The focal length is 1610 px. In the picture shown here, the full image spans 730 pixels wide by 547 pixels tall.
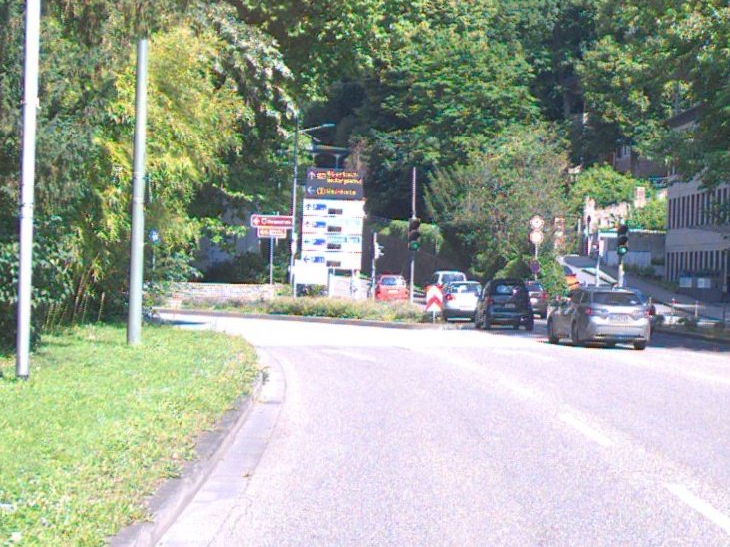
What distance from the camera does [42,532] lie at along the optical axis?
8.39 metres

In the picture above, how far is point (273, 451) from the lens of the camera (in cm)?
1415

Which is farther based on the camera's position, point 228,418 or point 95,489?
point 228,418

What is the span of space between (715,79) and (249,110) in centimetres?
1318

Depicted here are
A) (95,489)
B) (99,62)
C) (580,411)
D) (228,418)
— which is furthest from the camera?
(99,62)

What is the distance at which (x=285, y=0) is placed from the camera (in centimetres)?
7037

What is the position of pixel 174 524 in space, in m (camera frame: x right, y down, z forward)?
(-1.15, 1.46, 9.97)

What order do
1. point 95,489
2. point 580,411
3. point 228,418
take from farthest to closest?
1. point 580,411
2. point 228,418
3. point 95,489

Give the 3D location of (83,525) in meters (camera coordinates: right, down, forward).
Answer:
(-1.52, 1.30, 8.91)

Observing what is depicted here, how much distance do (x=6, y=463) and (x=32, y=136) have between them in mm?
8663

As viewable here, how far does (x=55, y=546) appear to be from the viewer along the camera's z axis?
8.08 m

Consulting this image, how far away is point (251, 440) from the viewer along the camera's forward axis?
15.0 m

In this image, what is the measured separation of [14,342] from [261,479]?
1139cm

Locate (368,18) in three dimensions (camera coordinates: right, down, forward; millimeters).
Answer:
(197, -10715, 71209)

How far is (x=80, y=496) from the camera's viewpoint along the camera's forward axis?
9.62 meters

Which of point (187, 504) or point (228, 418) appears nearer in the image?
point (187, 504)

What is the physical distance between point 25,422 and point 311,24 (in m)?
58.7

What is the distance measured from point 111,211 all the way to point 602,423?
17.6 metres

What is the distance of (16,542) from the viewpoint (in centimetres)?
811

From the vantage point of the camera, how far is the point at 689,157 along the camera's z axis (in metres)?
41.6

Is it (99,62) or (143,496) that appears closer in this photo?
(143,496)

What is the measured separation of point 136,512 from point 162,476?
1.65 meters

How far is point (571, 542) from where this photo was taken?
30.0 ft
